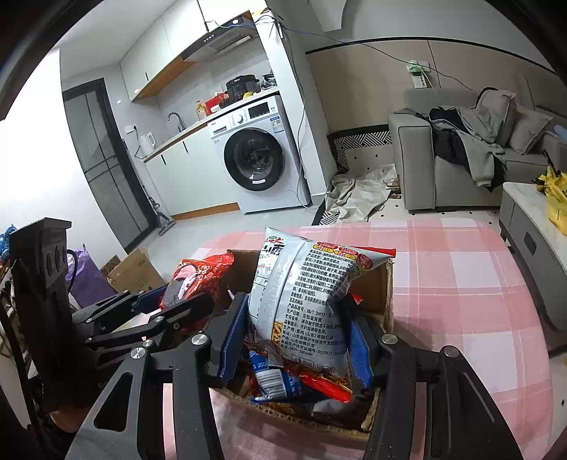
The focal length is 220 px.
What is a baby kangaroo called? A joey
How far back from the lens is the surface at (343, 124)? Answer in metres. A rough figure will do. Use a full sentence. The distance between the lens and the surface at (343, 124) is 2.1 m.
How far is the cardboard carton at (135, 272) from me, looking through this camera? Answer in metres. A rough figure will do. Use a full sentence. The camera sees the cardboard carton at (135, 272) at a depth of 1.3 m.
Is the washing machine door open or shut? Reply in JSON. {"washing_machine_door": "shut"}
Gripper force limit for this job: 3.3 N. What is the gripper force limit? The gripper force limit is 3.3 N.
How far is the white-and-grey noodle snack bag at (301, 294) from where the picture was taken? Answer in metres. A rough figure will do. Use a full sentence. The distance between the camera and the white-and-grey noodle snack bag at (301, 294) comes out to 0.1 m.
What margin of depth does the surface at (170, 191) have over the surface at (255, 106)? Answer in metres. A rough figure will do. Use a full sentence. Depth-wise, the surface at (170, 191) exceeds the surface at (255, 106) by 1.0 m.
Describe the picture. A black gripper holds a silvery snack bag over an open box of packets on a pink checked table, with a washing machine and a grey sofa behind.
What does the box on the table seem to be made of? It seems to be made of cardboard.
